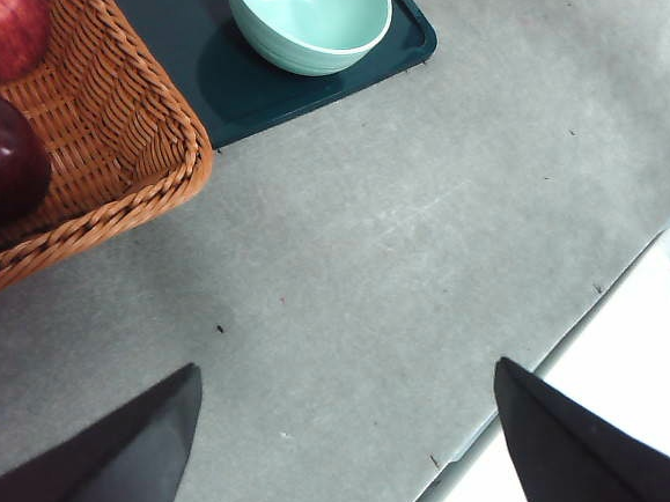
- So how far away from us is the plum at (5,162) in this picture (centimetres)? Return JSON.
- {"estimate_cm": 24.4}
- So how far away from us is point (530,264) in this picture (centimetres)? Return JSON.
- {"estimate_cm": 42.6}
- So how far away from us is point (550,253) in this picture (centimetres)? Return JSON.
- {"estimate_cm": 43.8}
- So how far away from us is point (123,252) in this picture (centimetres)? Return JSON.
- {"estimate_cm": 31.1}
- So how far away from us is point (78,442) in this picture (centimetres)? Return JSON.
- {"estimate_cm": 8.8}
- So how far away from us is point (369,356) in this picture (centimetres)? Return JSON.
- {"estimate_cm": 34.5}
